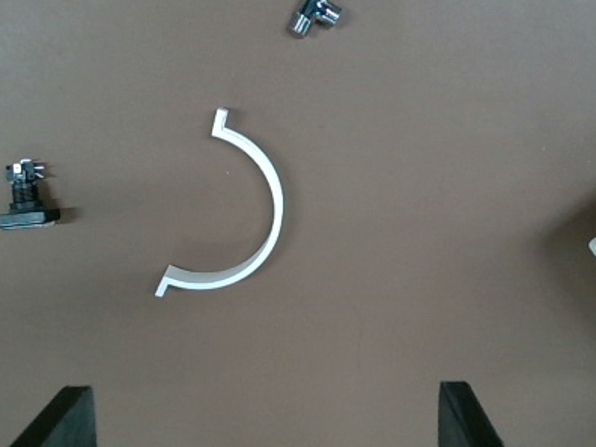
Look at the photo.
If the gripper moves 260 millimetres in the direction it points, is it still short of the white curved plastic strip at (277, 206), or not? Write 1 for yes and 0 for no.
1

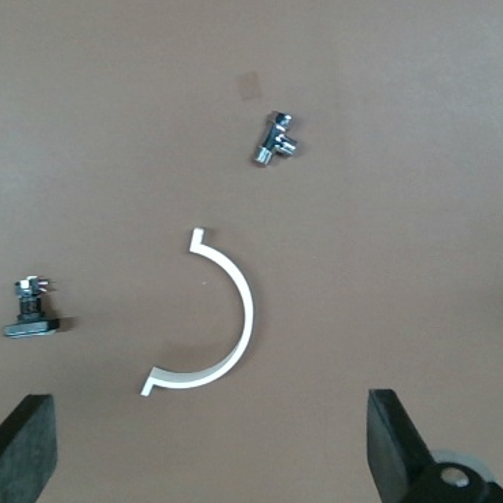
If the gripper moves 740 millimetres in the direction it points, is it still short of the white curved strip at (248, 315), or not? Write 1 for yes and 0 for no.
0

